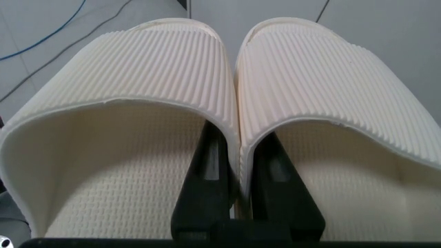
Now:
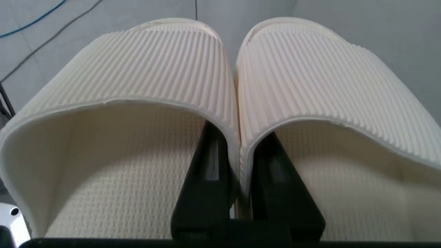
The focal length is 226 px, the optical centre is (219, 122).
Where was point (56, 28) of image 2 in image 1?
[55, 52]
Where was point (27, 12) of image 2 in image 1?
[27, 37]
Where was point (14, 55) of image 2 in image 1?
[11, 78]
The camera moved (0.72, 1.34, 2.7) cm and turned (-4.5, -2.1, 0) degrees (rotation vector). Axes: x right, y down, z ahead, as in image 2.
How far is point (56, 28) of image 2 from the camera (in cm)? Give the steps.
Match in image 1: (55, 52)
Lens distortion: small
With the camera's turn undone = (55, 52) rotated by (4.5, 2.1, 0) degrees = (63, 34)
Shift in x = 63 − 56 = 7 px, too small to triangulate
Depth ≈ 89.0 cm
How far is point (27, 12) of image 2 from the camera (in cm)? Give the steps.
Match in image 1: (27, 37)
Lens distortion: small
With the camera's turn undone = (27, 37) rotated by (4.5, 2.1, 0) degrees = (35, 19)
Shift in x = 35 − 27 = 8 px, too small to triangulate
Depth ≈ 90.8 cm
